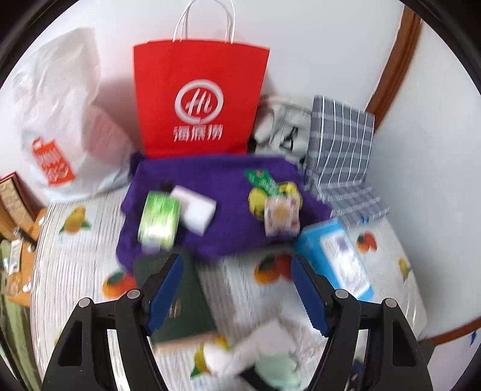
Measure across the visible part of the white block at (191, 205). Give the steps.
Physical span ≈ 6.1 cm
Edge pixels: (183, 225), (197, 192)
Span in the image = sqrt((197 - 183)^2 + (225 - 192)^2) = 36 px
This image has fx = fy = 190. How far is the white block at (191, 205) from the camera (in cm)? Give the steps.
Depth = focal length * physical span / span in the image = 190 * 6.1 / 36 = 32.2 cm
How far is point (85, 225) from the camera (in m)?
0.262
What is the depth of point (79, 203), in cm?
28.3
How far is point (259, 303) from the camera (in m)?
0.252
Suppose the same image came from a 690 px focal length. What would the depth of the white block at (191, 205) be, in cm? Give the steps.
Depth = focal length * physical span / span in the image = 690 * 6.1 / 36 = 116.9 cm
